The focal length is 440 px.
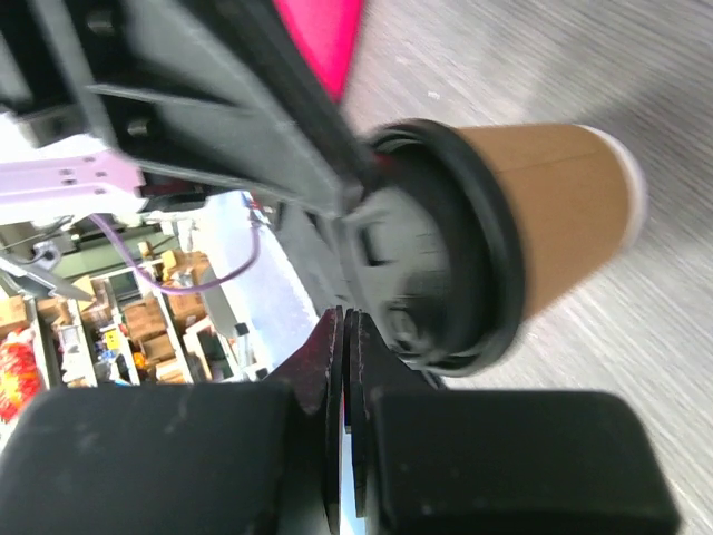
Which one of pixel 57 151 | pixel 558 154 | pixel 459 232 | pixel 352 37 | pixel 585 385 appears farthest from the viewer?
pixel 57 151

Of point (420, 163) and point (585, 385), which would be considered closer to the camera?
point (420, 163)

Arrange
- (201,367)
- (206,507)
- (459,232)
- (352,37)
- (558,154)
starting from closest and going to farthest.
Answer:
(206,507) < (459,232) < (558,154) < (352,37) < (201,367)

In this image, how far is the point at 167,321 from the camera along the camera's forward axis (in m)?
3.986

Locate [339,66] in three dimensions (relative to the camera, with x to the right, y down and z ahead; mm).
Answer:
(-13, -141, 305)

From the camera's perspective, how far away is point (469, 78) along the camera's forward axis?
22.1cm

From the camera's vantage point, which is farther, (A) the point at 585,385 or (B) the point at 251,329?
(B) the point at 251,329

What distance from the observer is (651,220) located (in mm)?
165

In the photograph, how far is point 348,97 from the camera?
1.068 feet

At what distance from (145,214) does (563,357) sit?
0.458m

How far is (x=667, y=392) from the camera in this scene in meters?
0.181

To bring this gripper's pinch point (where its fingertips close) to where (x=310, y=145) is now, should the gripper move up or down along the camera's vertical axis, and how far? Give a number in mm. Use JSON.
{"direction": "up", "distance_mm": 48}

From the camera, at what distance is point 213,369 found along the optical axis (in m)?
3.914

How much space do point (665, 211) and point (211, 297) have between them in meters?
1.578

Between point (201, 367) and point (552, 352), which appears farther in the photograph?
point (201, 367)

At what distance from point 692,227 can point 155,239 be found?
513.8cm

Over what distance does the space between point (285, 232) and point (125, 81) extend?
0.419 m

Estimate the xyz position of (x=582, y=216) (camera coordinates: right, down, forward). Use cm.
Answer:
(7.2, -1.6, 14.0)

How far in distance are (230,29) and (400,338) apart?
10.2cm

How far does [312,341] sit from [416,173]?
55 mm

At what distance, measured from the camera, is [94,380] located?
3731mm

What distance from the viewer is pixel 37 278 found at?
77.5 centimetres

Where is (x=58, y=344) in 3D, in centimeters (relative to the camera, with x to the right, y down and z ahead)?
(-270.0, 70.1, 388.8)

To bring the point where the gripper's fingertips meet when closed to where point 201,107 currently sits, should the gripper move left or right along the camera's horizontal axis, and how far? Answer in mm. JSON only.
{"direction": "left", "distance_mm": 39}

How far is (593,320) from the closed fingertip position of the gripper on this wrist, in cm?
12.4

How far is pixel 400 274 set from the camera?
13.6 cm

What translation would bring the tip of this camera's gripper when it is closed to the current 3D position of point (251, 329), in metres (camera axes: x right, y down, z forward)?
(-0.226, 0.115, 0.782)
